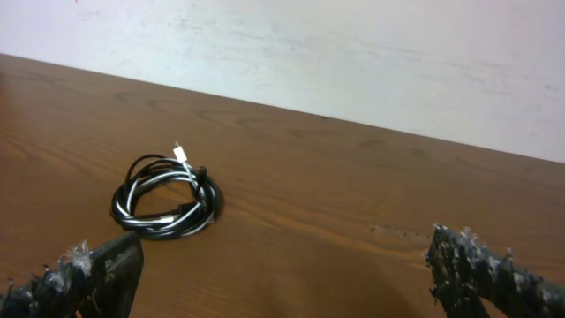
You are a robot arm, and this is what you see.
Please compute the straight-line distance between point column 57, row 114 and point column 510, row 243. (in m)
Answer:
0.730 m.
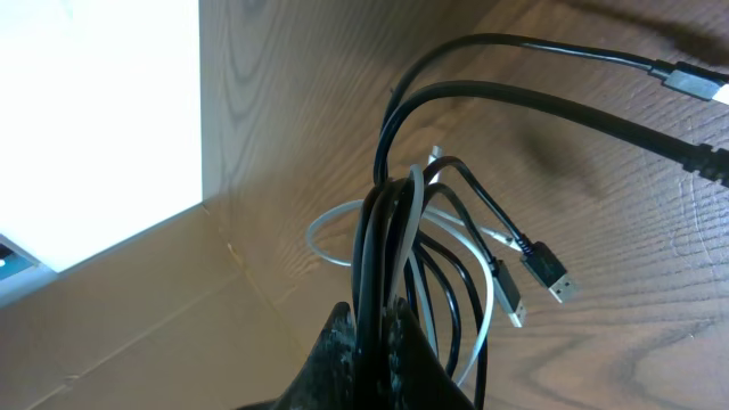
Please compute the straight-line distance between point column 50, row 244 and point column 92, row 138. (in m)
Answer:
0.333 m.
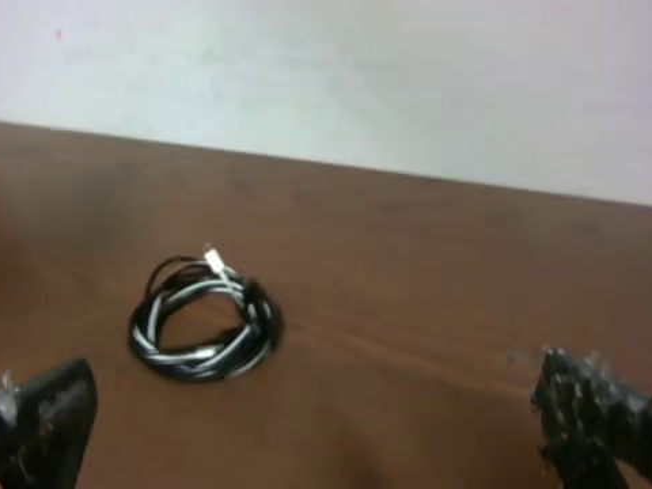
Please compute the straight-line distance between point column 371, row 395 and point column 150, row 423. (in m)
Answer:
0.154 m.
